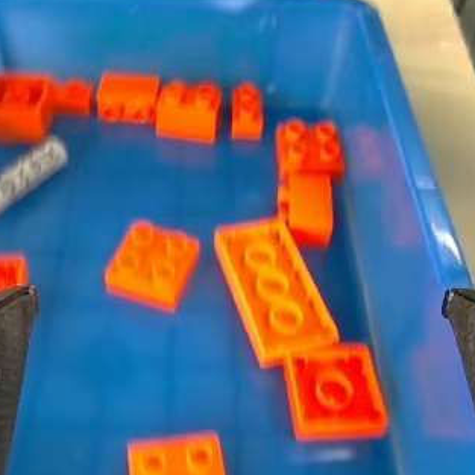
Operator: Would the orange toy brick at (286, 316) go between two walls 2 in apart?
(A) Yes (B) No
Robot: (A)
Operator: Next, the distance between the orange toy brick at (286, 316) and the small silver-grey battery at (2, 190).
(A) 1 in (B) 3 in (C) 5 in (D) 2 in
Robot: (C)
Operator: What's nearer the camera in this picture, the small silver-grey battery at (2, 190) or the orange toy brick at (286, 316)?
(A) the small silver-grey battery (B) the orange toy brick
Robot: (B)
